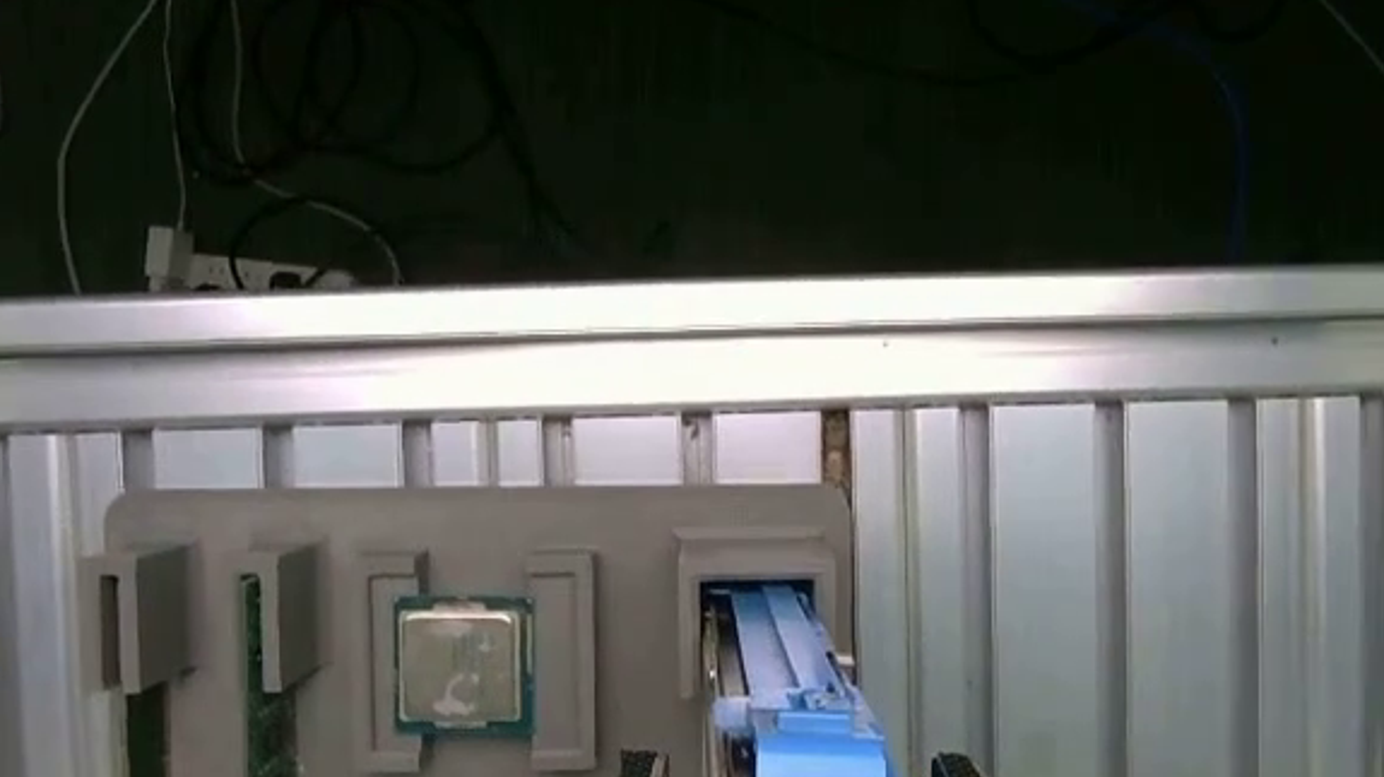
Prompt: Determine whether the processor chip at (463, 667) is narrower than 8 centimetres.
Response: Yep.

Prompt: distance the processor chip at (463, 667) and the disk at (785, 665)
Report lengths in cm.
Response: 11.3 centimetres.

Prompt: Which is farther from the spot the photo was taken from, the processor chip at (463, 667) or the disk at (785, 665)?
Response: The processor chip.

Prompt: Work out how far the grey fixture tray at (318, 532) is from the camera's viewpoint. Report lengths in cm.
Response: 26.2 centimetres.

